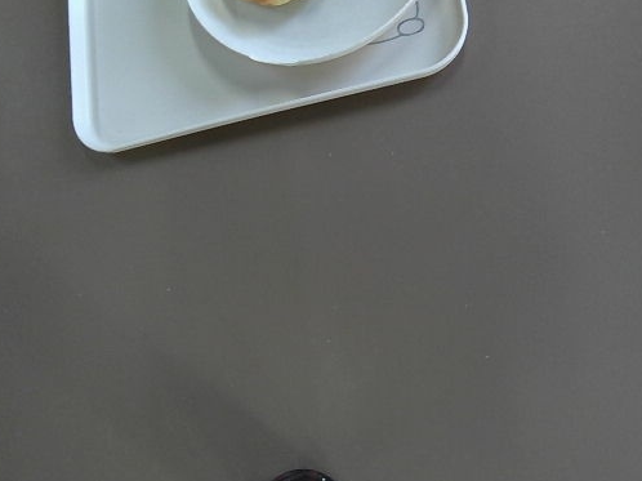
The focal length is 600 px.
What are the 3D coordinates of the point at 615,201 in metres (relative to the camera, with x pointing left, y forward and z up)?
(-0.176, 0.347, 0.023)

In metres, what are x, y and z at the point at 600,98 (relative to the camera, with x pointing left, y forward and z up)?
(-0.171, 0.359, 0.087)

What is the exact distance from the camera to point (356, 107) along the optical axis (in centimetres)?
41.2

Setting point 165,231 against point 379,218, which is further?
point 165,231

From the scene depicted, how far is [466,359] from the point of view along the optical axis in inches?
14.22

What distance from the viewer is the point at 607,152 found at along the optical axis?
1.157 feet

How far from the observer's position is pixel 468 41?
39.3 cm

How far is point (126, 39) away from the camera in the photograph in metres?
0.486

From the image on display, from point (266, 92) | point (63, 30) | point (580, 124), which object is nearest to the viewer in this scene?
point (580, 124)

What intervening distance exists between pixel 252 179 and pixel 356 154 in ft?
0.258

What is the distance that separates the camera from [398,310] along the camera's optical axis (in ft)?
1.247

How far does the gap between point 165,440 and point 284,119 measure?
0.790ft

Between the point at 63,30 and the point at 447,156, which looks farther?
the point at 63,30

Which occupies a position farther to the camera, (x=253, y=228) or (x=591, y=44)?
(x=253, y=228)

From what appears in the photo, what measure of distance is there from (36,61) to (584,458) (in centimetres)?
51.1

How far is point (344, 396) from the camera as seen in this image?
15.06 inches

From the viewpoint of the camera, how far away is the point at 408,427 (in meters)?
0.366

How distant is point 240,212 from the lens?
0.430 metres

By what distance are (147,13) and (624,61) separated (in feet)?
1.160

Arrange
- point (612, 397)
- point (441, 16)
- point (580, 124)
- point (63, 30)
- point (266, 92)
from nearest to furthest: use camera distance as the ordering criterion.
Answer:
point (612, 397), point (580, 124), point (441, 16), point (266, 92), point (63, 30)

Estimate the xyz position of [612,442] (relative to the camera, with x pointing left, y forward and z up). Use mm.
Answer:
(-165, 327, -115)

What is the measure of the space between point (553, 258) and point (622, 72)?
0.400 ft

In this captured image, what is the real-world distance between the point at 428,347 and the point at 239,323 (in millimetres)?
133
